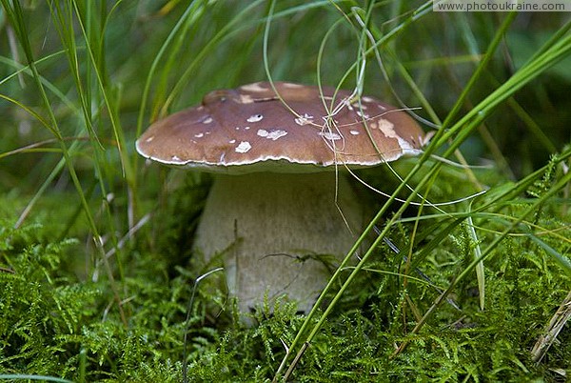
What width must the gripper clear to close on the mushroom (centimeters)? Answer in a sentence.
Answer: The mushroom is approximately 10.1 cm in width.
What width must the gripper clear to close on the white mushroom stem at (278, 232) (centimeters)? Answer in a sentence.
Answer: The white mushroom stem at (278, 232) is approximately 7.3 cm in width.
What's the span of the mushroom cap at (282, 131) along its longest direction (centimeters)? Answer in a sentence.
Answer: The longest measurement of the mushroom cap at (282, 131) is around 11.0 cm.
Please tell me the depth of the mushroom as seen from the camera. Give it in centimeters. Answer in a sentence.
Answer: Along the camera's viewing axis, the mushroom is 33.0 cm out.
